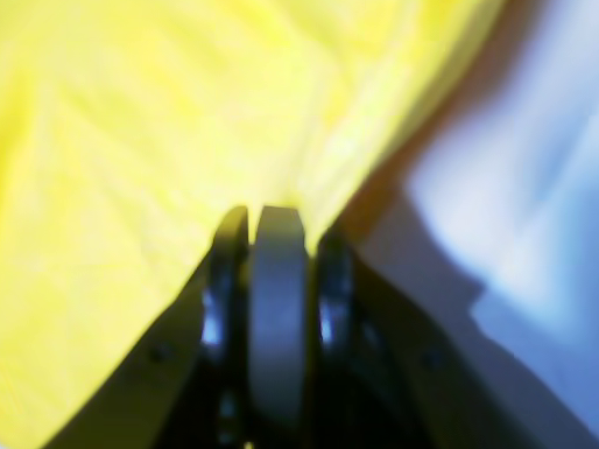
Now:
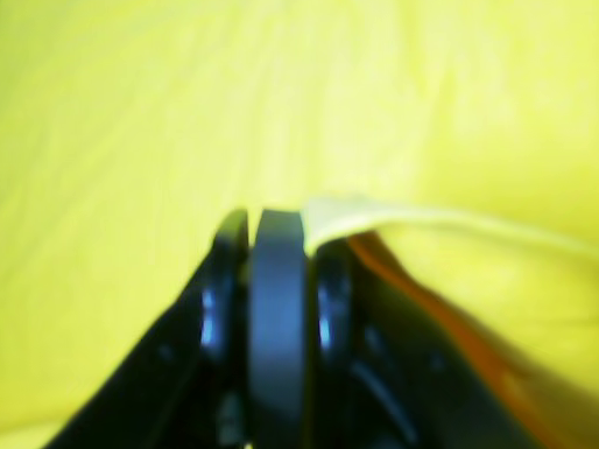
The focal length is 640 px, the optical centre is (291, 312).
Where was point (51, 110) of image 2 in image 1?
out of view
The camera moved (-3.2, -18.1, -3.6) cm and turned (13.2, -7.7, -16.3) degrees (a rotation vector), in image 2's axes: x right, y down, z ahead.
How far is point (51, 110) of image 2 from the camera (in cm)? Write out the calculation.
In image 1: out of view, so can't triangulate
Estimated depth ≈ 45.5 cm
